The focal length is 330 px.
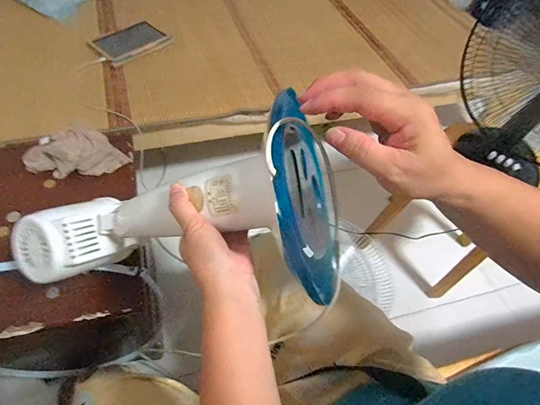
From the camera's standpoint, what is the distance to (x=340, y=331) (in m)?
0.511

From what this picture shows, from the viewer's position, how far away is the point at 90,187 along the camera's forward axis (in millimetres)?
729

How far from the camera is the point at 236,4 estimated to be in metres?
1.289

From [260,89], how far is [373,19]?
29.42 inches

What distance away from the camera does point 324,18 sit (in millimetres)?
1298

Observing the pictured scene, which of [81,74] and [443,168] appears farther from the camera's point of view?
[81,74]

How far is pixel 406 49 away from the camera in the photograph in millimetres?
1405

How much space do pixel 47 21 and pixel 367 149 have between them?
4.326 feet

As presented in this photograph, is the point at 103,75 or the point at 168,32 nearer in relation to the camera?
the point at 103,75

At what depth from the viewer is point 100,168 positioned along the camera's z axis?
603mm

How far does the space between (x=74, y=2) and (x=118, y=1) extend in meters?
0.157

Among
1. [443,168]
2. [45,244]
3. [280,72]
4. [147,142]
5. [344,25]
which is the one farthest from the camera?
[344,25]

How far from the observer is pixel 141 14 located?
3.741ft

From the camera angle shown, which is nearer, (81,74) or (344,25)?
(81,74)

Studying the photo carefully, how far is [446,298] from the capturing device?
1.116 meters

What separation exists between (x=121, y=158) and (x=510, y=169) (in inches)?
33.73

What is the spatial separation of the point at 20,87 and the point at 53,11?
399mm

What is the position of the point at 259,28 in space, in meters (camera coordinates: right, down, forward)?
(-0.046, -0.655, 1.235)

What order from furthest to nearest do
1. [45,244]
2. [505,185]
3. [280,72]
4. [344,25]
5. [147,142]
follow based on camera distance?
[344,25]
[280,72]
[147,142]
[45,244]
[505,185]

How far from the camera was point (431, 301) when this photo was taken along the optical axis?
3.651 ft

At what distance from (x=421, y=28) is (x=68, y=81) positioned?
131.9 centimetres

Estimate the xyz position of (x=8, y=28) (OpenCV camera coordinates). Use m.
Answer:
(-0.889, -0.590, 1.020)

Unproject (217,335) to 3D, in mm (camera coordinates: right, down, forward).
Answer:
(-46, 114, 275)
